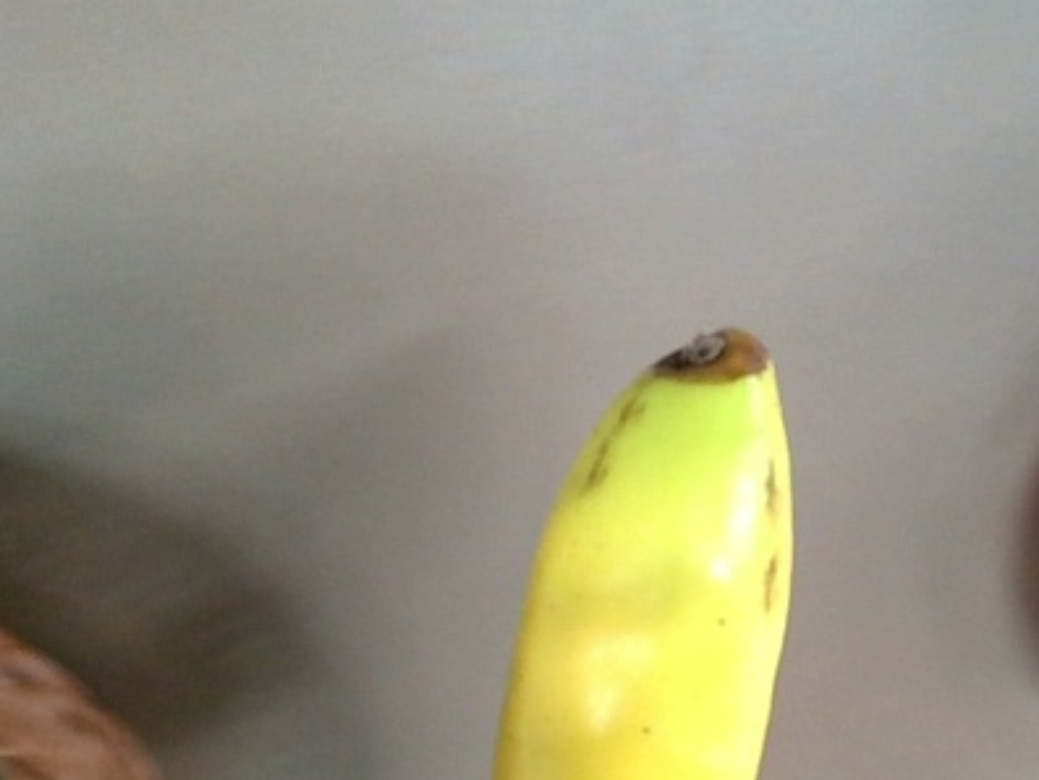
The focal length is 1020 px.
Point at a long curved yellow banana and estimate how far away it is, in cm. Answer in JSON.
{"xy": [658, 598], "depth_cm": 12.6}
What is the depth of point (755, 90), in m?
0.278
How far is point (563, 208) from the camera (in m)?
0.280
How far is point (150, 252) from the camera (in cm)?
26.3
